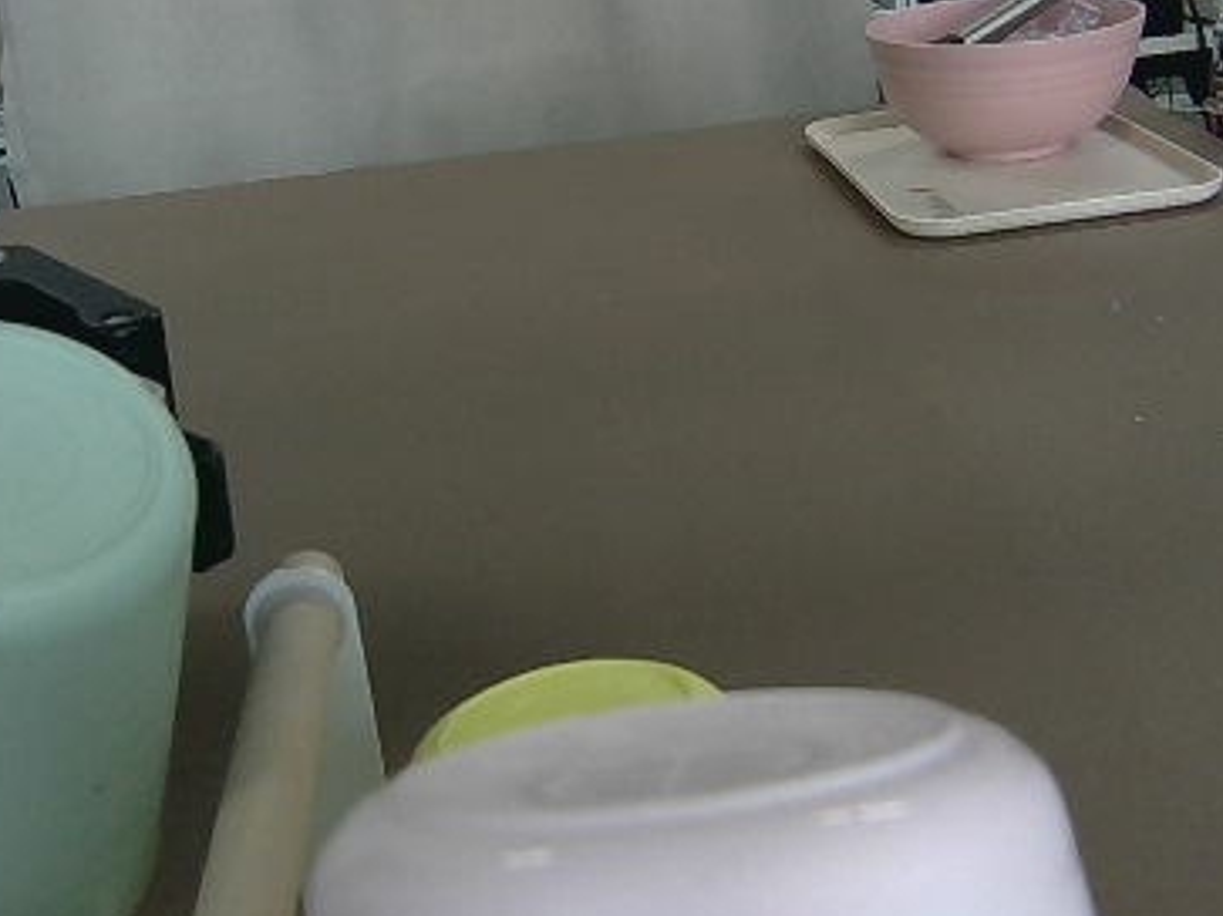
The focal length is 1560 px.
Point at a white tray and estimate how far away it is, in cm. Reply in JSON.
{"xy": [1116, 170], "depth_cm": 106.5}
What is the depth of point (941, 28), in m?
1.208
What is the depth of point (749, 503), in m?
0.676
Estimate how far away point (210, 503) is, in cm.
29.8
